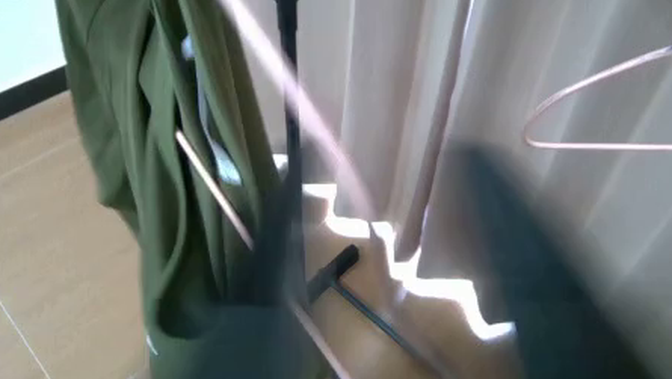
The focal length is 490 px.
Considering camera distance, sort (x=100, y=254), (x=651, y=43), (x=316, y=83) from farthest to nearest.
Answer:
(x=100, y=254)
(x=316, y=83)
(x=651, y=43)

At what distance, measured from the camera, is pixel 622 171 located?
67.6cm

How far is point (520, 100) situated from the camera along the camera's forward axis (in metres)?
0.708

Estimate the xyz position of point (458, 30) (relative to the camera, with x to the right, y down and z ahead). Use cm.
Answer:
(18.5, -23.9, 72.2)

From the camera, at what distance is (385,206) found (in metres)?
1.118

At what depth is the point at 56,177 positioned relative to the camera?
145.5cm

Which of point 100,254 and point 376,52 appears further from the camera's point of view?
point 100,254

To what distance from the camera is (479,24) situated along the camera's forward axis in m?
0.681

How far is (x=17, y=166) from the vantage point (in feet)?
4.889

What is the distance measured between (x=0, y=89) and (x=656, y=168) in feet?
5.915

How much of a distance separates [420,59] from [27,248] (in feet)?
3.732

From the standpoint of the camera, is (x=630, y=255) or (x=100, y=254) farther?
(x=100, y=254)

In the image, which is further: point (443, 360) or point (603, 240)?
point (443, 360)

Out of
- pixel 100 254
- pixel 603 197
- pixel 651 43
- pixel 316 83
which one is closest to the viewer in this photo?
pixel 651 43

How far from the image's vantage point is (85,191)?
142.9 cm

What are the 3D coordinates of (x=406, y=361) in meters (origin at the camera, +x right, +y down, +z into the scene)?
(0.155, 0.369, 1.055)

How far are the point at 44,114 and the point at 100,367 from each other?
940 mm

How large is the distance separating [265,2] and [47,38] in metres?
0.979

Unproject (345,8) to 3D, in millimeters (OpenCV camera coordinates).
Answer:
(18, -329, 876)

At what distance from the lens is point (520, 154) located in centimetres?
77.7

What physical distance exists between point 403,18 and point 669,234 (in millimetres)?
510

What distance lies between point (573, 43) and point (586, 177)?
20.6cm

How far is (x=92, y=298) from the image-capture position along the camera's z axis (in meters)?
1.207
